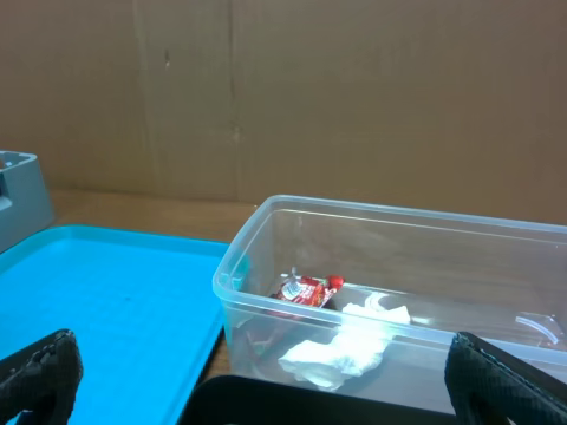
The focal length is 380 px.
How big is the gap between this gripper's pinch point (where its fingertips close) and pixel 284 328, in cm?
17.4

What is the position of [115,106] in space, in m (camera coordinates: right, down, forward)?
(-0.273, -0.171, 0.603)

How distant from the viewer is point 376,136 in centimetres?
56.9

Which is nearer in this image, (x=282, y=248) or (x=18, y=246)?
(x=282, y=248)

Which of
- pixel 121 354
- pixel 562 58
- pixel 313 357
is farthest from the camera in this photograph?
pixel 562 58

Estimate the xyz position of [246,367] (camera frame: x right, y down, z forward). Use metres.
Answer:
(-0.030, 0.122, 0.300)

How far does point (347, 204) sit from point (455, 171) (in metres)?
0.26

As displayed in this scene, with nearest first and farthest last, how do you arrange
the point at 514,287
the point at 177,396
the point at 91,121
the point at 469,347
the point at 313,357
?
the point at 469,347
the point at 313,357
the point at 177,396
the point at 514,287
the point at 91,121

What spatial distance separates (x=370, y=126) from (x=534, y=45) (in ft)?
0.72

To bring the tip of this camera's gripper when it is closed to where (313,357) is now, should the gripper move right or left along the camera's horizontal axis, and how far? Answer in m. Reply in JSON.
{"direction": "right", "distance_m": 0.027}

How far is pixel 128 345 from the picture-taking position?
1.113 ft

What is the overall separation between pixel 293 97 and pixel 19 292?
42.8 cm

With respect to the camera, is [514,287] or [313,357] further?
[514,287]

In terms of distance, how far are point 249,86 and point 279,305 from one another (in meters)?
0.40

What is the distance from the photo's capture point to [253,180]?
62.7 centimetres

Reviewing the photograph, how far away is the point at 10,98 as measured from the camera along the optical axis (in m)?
0.62

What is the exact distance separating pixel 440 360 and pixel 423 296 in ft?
0.61

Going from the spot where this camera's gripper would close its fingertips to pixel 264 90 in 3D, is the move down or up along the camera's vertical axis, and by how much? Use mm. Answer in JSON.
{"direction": "up", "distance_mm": 214}

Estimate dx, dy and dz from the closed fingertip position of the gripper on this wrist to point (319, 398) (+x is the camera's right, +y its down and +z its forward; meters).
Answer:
(0.029, 0.086, 0.155)

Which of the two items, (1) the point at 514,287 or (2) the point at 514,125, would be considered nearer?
(1) the point at 514,287

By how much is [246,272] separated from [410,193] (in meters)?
0.36

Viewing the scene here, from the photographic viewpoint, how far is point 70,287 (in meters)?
0.41

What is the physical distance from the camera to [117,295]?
1.319 feet

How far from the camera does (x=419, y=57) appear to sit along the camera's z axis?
516 mm

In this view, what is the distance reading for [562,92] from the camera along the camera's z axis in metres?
0.51

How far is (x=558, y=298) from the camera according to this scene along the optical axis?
381mm

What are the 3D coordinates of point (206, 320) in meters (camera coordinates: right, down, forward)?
(-0.076, 0.106, 0.372)
